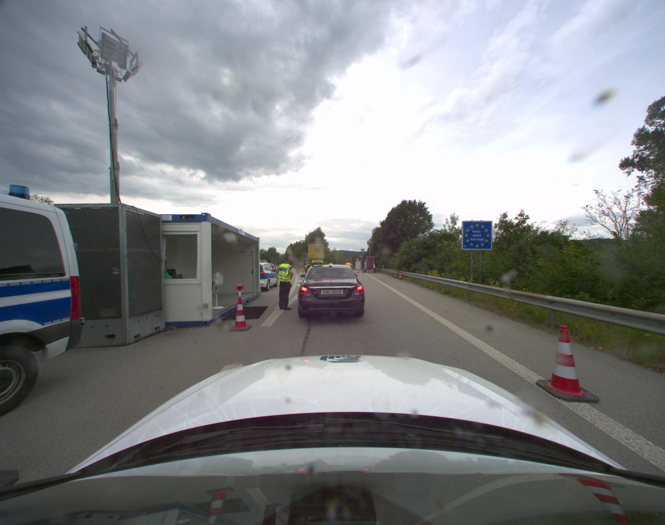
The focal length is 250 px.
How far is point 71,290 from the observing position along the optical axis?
3.17 meters

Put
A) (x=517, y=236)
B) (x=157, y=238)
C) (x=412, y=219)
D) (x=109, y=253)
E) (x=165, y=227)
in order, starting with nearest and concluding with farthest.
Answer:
(x=109, y=253), (x=157, y=238), (x=165, y=227), (x=517, y=236), (x=412, y=219)

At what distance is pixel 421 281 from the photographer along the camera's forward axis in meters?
17.1

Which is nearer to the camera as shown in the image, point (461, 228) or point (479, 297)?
point (479, 297)

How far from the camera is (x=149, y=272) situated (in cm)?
551

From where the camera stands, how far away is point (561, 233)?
39.0 ft

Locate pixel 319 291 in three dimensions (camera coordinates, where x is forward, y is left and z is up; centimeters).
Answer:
(615, 44, -74)

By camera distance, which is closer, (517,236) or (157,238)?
(157,238)

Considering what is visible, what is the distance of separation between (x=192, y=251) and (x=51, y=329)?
25.6 feet

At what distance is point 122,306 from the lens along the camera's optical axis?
4780 millimetres

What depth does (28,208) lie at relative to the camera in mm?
2901

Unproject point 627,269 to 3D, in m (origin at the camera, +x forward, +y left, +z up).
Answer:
(6.30, -7.36, -0.20)

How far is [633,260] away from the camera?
6059 millimetres

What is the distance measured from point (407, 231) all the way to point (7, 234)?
133 ft

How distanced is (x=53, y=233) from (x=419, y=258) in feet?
79.9

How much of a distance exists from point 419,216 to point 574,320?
38785 millimetres

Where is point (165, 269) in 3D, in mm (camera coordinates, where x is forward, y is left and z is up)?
(6179, 4259, -206)

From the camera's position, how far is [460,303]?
29.8 feet

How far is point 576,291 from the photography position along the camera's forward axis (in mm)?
7859

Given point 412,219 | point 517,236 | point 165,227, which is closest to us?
point 165,227

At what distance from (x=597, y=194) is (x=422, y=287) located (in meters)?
8.72

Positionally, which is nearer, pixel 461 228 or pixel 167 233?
pixel 167 233

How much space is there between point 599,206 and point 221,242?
49.6 feet
